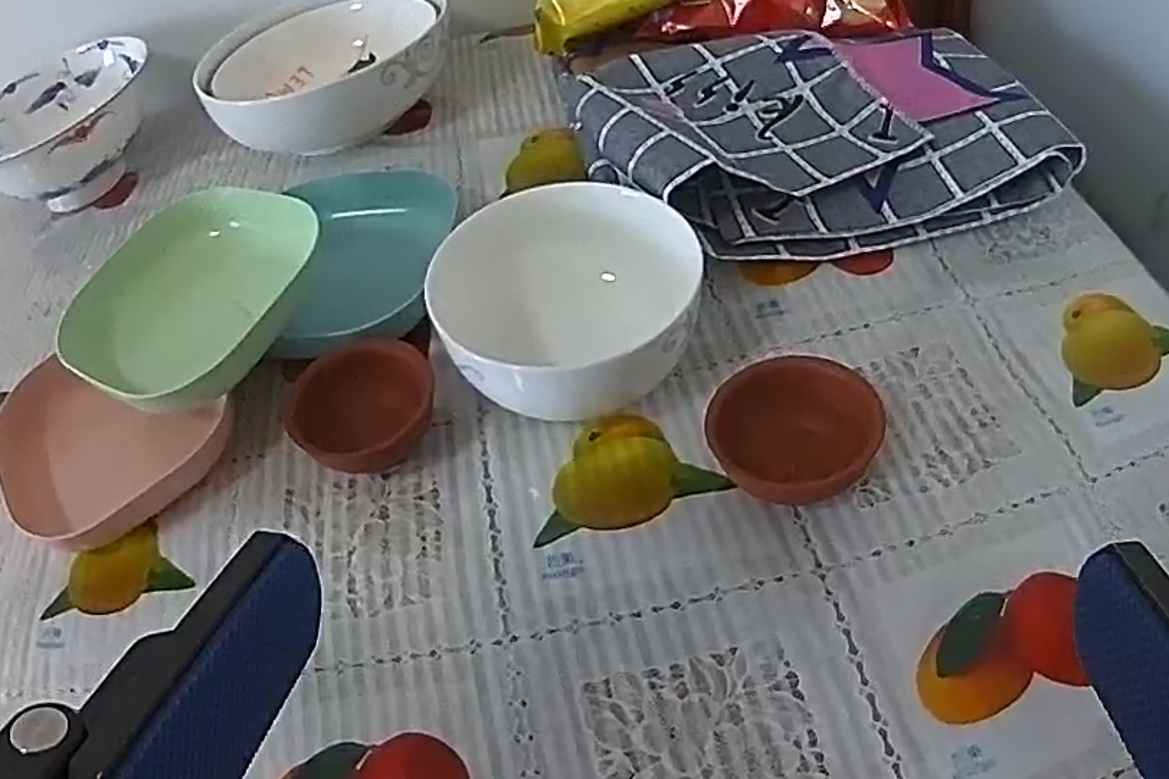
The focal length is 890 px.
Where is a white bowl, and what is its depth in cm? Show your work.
Location: (565, 293)
Edges: (425, 300), (697, 300)
Size in pixels = 697 - 425 = 272 px
Actual size ≈ 11.9 cm
Depth = focal length × actual size / size in pixels = 890 × 11.9 / 272 = 38.9 cm
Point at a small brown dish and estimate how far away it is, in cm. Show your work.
Location: (796, 429)
Edges: (704, 430), (884, 430)
Size in pixels = 884 - 704 = 180 px
Actual size ≈ 7.2 cm
Depth = focal length × actual size / size in pixels = 890 × 7.2 / 180 = 35.6 cm
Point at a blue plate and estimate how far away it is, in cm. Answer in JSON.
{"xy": [380, 222], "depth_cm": 50.1}
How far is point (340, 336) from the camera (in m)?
0.397
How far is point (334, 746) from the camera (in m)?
0.277
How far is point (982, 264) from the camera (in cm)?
45.6
